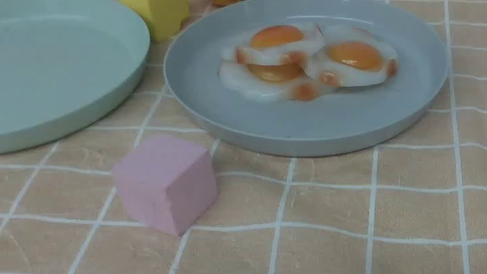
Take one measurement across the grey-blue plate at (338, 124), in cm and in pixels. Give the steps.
Physical span: about 18.7 cm
Opposite edges: (164, 75), (448, 75)
Span in pixels = 448 - 164 = 284 px
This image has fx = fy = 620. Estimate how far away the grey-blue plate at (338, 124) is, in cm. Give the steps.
Distance from the camera = focal length * physical span / span in pixels = 620 * 18.7 / 284 = 40.8 cm
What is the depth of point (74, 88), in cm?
41.5
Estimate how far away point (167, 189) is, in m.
0.297
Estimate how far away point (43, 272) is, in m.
0.301
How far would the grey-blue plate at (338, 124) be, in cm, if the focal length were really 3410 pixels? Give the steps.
Distance from the camera = focal length * physical span / span in pixels = 3410 * 18.7 / 284 = 224.5 cm
